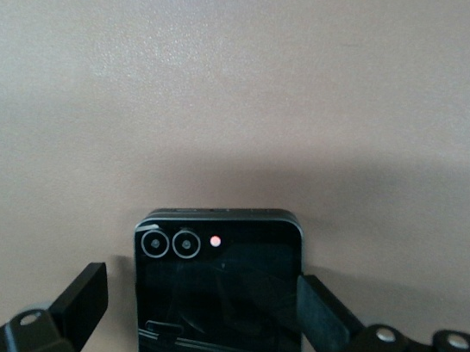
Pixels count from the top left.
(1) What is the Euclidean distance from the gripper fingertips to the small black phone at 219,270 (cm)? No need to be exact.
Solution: 3
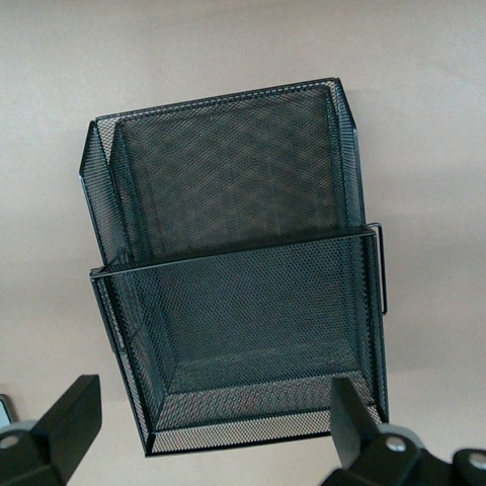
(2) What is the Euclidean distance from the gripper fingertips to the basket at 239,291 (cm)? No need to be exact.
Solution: 33
